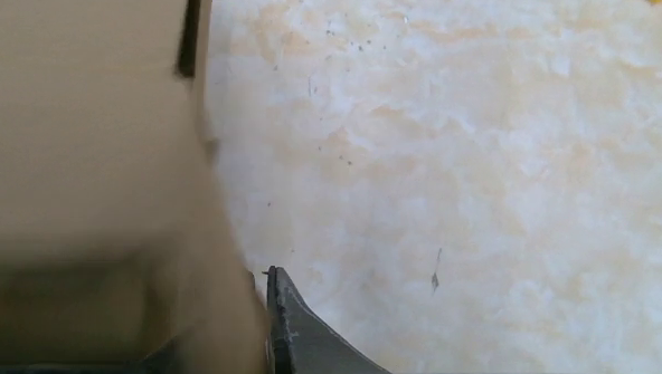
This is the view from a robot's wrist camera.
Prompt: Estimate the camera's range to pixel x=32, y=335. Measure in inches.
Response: 7.4 in

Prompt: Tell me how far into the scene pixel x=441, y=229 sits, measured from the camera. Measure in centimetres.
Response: 26.4 cm

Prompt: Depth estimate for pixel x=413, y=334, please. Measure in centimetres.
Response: 23.9 cm

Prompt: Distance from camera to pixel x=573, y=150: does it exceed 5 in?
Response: yes

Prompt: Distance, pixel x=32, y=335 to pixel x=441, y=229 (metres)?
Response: 0.203 m

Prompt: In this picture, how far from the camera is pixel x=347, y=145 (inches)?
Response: 10.6 in

